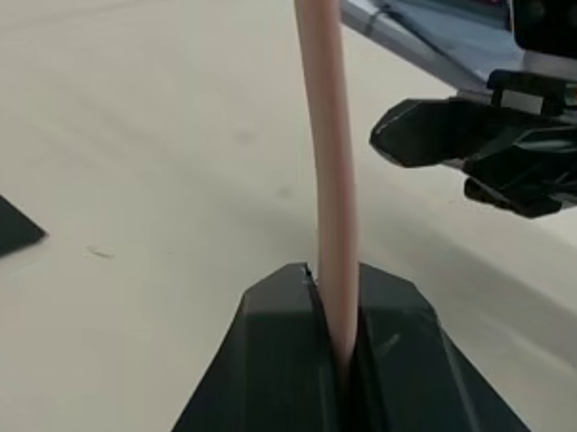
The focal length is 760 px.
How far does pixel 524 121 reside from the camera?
1.060ft

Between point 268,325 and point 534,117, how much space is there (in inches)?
11.03

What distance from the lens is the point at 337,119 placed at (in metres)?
0.066

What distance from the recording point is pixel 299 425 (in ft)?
0.207

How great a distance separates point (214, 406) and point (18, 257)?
23.5 cm

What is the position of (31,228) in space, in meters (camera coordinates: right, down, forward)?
(-0.103, 0.005, 0.294)

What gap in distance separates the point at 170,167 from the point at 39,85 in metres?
0.085

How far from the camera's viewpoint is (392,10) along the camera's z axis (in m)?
1.077

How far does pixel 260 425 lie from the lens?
0.207 feet

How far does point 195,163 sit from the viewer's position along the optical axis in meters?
0.400

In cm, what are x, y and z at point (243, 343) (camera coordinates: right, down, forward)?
(-0.4, 1.2, 7.1)

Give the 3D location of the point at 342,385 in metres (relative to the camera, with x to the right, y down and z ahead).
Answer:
(0.005, 0.016, 0.073)

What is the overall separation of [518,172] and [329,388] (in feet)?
0.865

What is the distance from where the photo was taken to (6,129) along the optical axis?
346 mm

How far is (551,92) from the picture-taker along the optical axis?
1.090 feet

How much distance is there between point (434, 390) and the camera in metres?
0.067

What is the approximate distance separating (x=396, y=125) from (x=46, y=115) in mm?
179

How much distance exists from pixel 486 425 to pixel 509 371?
0.324 meters
